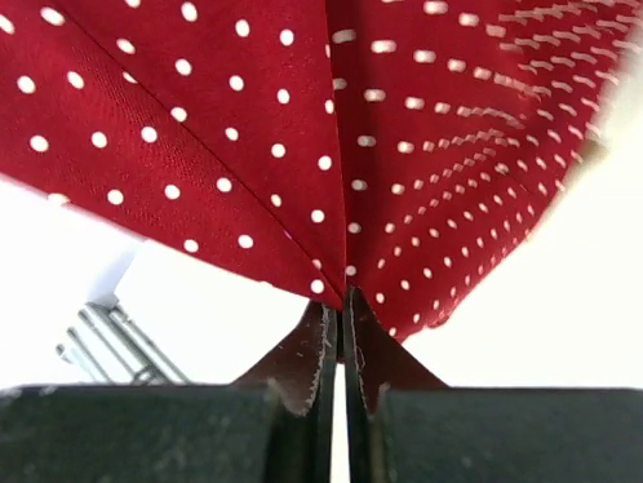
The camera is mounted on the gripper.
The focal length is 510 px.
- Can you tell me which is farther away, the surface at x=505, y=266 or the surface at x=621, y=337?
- The surface at x=505, y=266
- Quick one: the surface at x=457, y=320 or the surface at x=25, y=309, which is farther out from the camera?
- The surface at x=25, y=309
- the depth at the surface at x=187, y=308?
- About 64.9 centimetres
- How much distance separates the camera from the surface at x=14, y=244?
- About 66.0 centimetres
